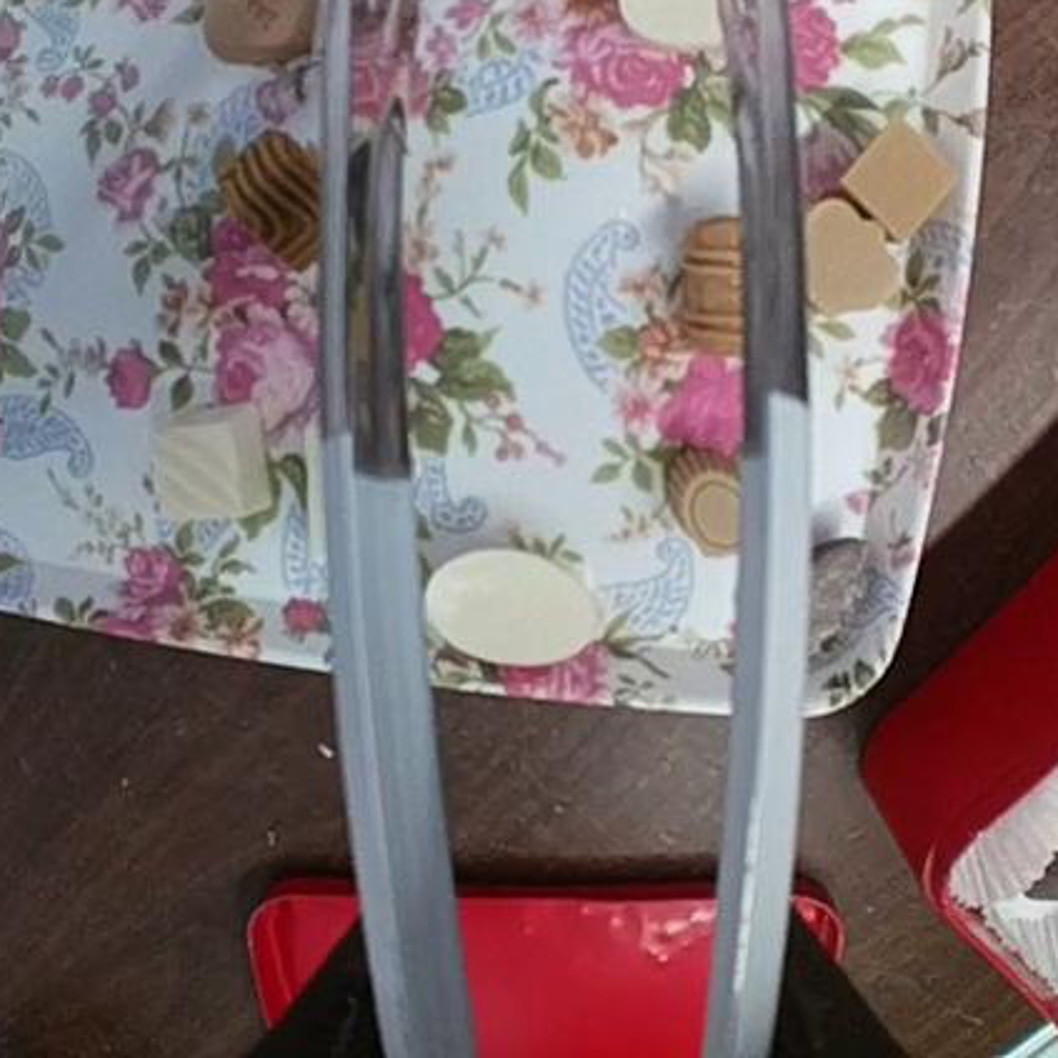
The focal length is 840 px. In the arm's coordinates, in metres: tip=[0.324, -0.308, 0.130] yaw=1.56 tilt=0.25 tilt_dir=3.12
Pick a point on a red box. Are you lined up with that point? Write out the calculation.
Red box: at (1051, 669)
Where the gripper would land: (577, 631)
Error right in the image ≈ 0.116 m
Error up in the image ≈ -0.007 m
Image right, in the arm's axes = (cos(yaw), sin(yaw)) = (cos(1.56), sin(1.56)) = (0.011, 1.000)
Image up, in the arm's axes = (-sin(yaw), cos(yaw)) = (-1.000, 0.011)
Move = error right × image right + error up × image up = 0.116 × (0.011, 1.000) + (-0.007) × (-1.000, 0.011) = (0.008, 0.116) m
Target = tip + move = (0.324, -0.308) + (0.008, 0.116) = (0.332, -0.192) m
Length of the move = √(0.008² + 0.116²) = 0.116 m
Lined up (within 0.02 m)? 0.116 ≥ 0.02, so no
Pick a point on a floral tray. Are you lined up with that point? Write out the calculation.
Floral tray: at (61, 288)
Where the gripper would land: (577, 631)
Error right in the image ≈ -0.135 m
Error up in the image ≈ 0.086 m
Image right, in the arm's axes = (cos(yaw), sin(yaw)) = (cos(1.56), sin(1.56)) = (0.011, 1.000)
Image up, in the arm's axes = (-sin(yaw), cos(yaw)) = (-1.000, 0.011)
Move = error right × image right + error up × image up = -0.135 × (0.011, 1.000) + 0.086 × (-1.000, 0.011) = (-0.087, -0.134) m
Target = tip + move = (0.324, -0.308) + (-0.087, -0.134) = (0.237, -0.442) m
Length of the move = √((-0.087)² + (-0.134)²) = 0.160 m
Lined up (within 0.02 m)? 0.160 ≥ 0.02, so no
